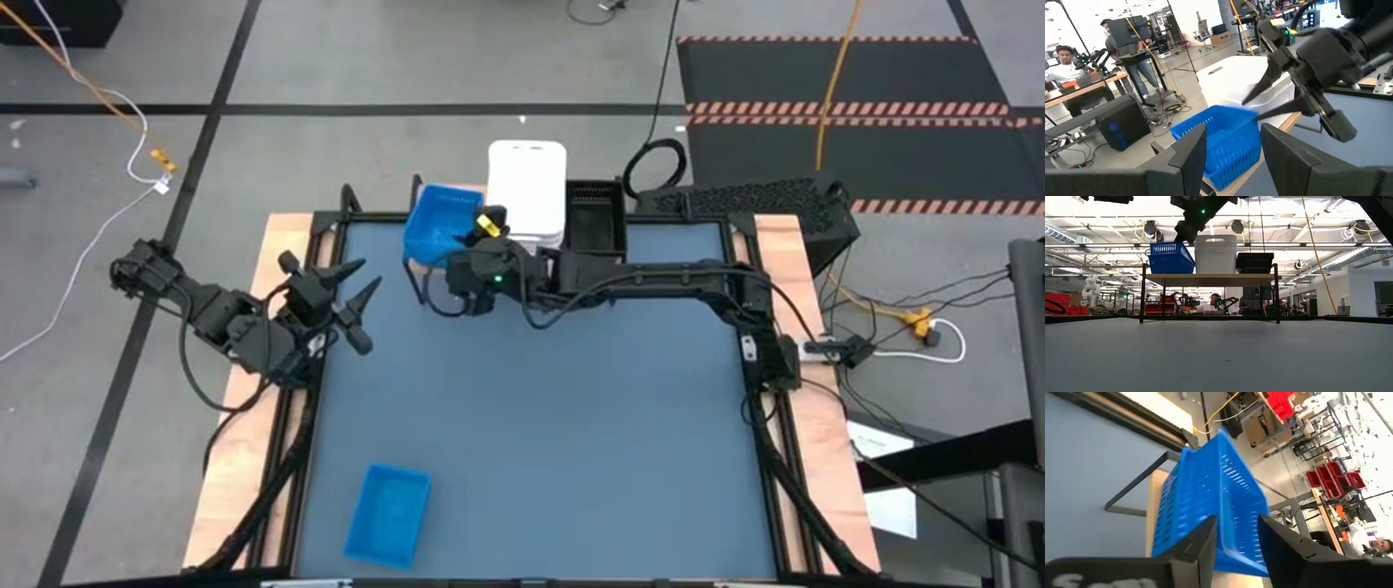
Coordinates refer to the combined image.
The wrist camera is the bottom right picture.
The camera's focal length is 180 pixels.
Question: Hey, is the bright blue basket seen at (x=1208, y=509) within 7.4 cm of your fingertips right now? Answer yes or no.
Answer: yes

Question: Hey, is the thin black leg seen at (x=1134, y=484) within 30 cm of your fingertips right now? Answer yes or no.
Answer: yes

